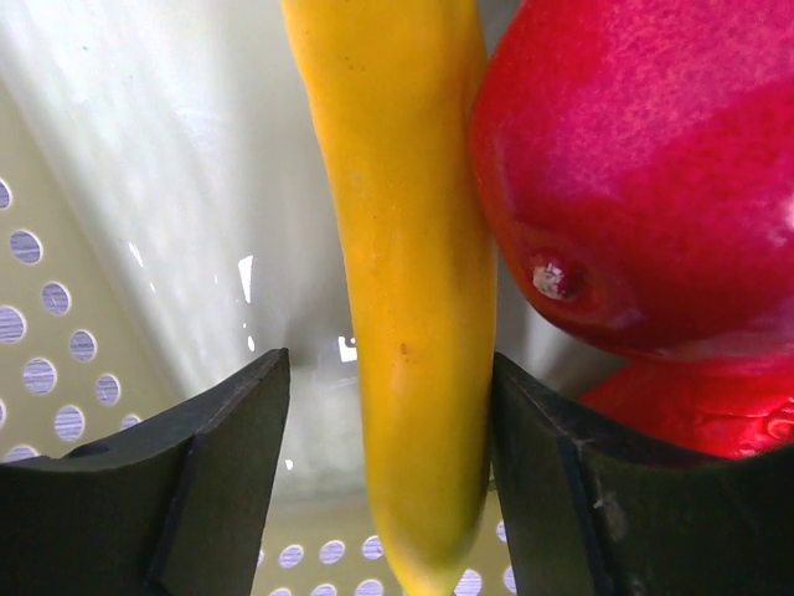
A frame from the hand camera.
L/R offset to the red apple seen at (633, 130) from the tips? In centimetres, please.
right by 3.3 cm
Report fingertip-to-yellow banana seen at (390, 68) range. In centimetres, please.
approx. 8.8 cm
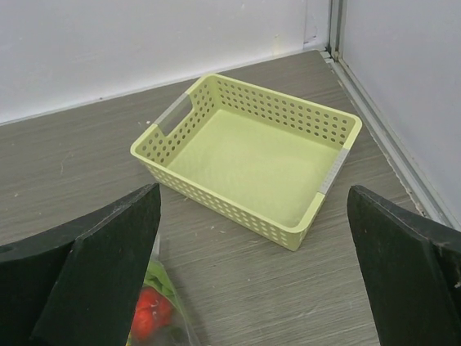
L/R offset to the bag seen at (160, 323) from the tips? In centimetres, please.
left by 10.6 cm
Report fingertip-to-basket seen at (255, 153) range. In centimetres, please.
approx. 40.4 cm
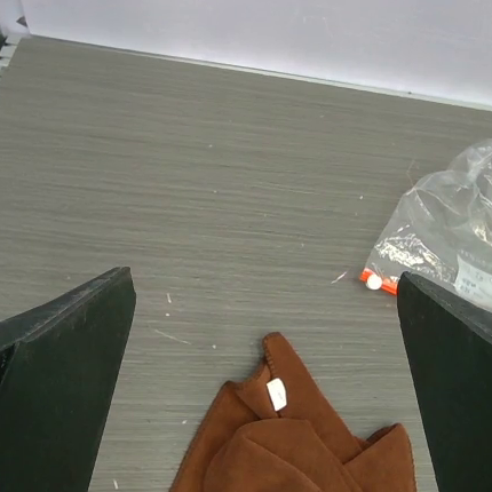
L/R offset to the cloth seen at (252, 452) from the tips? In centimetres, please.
left by 1.3 cm
